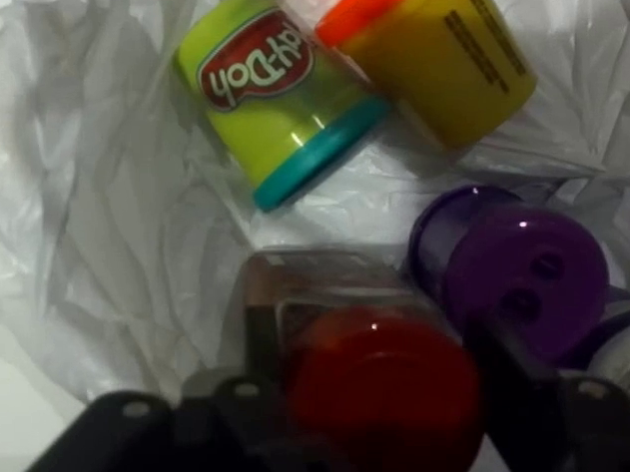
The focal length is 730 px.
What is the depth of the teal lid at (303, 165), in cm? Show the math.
True size ~ 4.7 cm
Endpoints: (257, 204), (382, 100)
Size in the image = sqrt((382 - 257)**2 + (204 - 100)**2) = 163 px
Depth = focal length * true size / size in the image = 730 * 4.7 / 163 = 21.0 cm
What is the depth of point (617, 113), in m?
0.244
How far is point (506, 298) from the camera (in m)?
0.203
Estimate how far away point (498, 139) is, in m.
0.245
